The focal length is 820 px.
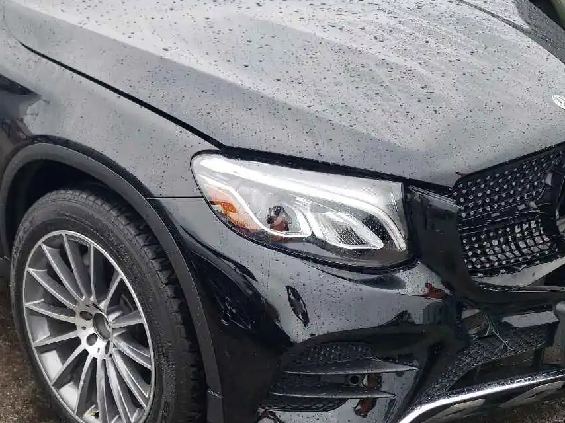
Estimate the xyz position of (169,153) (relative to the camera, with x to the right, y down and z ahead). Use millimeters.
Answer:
(-271, -140, 1946)

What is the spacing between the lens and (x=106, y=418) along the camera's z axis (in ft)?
7.50

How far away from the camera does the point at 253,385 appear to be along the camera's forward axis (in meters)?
1.92

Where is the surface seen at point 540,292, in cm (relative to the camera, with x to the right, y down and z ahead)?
(62, 19, 205)

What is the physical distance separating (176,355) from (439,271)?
2.14 ft

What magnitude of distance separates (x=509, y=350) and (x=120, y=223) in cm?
98

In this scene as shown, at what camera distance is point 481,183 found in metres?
1.99

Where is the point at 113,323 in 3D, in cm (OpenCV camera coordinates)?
(-46, 30, 220)

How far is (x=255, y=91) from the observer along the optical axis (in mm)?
1967

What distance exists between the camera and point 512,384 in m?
1.99

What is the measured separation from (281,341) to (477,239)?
0.55 metres

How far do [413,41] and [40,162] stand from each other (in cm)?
111

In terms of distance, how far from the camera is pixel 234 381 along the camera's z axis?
1.93 meters

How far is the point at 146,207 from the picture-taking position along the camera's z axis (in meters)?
1.96

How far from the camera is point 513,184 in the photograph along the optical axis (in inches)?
81.8

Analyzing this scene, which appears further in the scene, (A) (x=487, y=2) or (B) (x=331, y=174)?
(A) (x=487, y=2)

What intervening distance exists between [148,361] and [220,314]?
337 mm

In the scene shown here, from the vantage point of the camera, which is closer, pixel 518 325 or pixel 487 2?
pixel 518 325

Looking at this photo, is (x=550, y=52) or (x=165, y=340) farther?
(x=550, y=52)

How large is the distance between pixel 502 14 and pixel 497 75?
1.80ft

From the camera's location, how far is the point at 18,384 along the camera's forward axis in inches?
107
